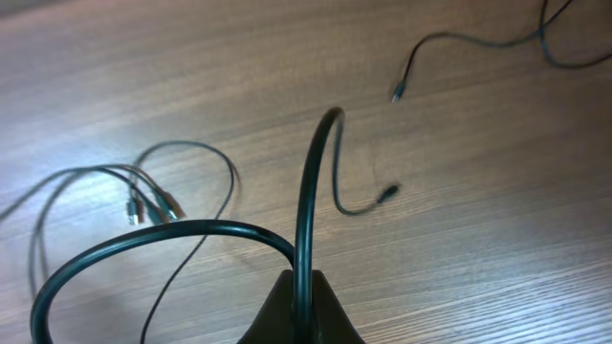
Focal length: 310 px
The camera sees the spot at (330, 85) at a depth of 394 millimeters.
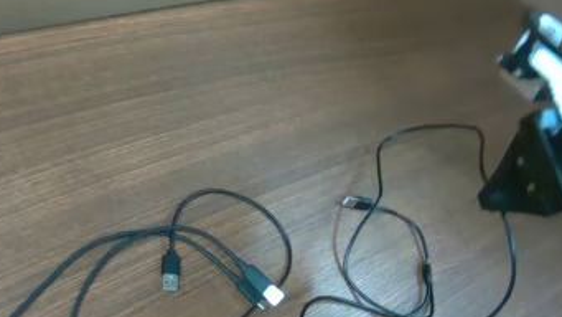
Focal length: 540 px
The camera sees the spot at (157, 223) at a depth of 452 millimeters.
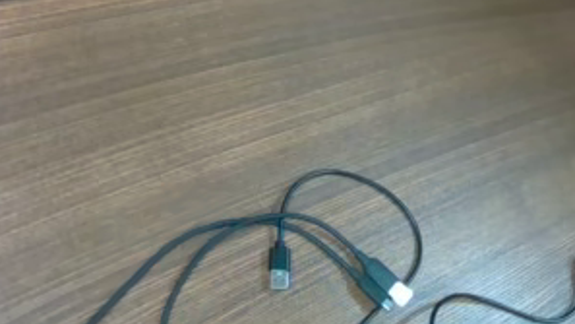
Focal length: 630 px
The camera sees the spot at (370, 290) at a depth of 457 millimeters.
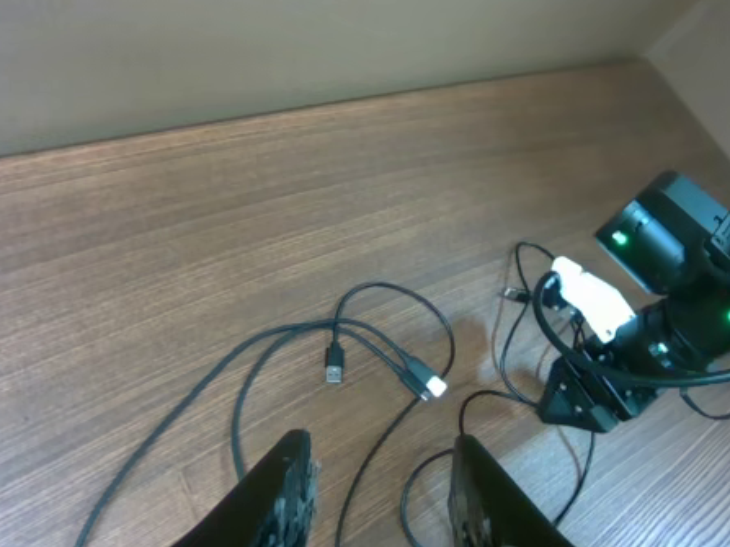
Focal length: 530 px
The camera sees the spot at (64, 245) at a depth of 416 millimeters.
